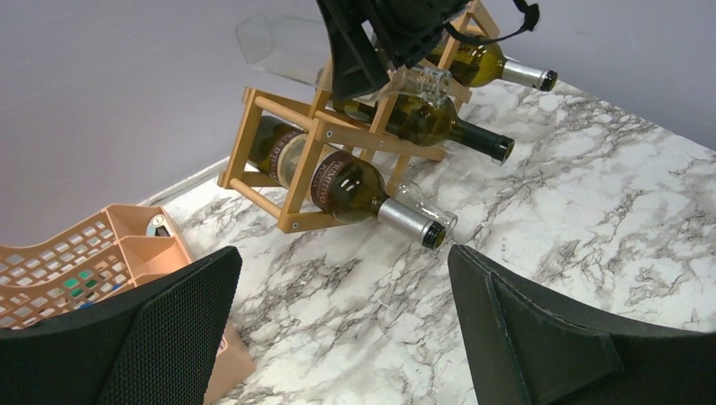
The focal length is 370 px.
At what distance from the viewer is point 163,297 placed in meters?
0.090

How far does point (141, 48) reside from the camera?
0.532 meters

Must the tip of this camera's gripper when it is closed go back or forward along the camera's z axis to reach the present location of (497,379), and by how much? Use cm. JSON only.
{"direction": "back", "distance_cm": 4.8}

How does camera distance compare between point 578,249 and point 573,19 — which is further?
point 573,19

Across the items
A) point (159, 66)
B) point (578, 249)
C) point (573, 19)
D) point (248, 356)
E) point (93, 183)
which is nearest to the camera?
point (248, 356)

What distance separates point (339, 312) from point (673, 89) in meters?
0.672

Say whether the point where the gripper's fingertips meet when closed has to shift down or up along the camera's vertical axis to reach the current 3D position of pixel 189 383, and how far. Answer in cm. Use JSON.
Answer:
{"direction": "down", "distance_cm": 3.2}

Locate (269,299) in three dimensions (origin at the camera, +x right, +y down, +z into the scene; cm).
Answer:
(-13.0, 13.2, 51.7)

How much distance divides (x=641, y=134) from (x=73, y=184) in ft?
3.126

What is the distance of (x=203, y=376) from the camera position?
0.113 meters

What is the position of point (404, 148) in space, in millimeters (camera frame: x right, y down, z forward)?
(59, -81, 504)

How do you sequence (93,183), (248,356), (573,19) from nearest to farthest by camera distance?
(248,356), (93,183), (573,19)

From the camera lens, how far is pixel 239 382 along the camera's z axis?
0.449 meters

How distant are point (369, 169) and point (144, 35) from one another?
0.401 meters

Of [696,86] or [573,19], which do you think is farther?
[573,19]

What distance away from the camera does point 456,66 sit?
0.544m

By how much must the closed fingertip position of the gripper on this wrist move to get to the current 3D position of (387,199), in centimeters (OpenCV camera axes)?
(3.5, -2.7, 24.0)

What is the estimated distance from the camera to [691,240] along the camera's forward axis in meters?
0.488

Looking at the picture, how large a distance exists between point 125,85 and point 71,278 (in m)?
0.289

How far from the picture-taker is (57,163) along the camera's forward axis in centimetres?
55.9

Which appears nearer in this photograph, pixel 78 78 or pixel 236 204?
pixel 78 78

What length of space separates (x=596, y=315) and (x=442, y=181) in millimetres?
541

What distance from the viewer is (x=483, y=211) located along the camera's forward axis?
1.844 ft

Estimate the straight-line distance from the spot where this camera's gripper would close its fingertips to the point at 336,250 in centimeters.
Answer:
40.9

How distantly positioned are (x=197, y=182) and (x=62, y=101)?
0.234 meters

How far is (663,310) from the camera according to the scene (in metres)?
0.437

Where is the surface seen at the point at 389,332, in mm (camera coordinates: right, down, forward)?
(36, 161, 466)
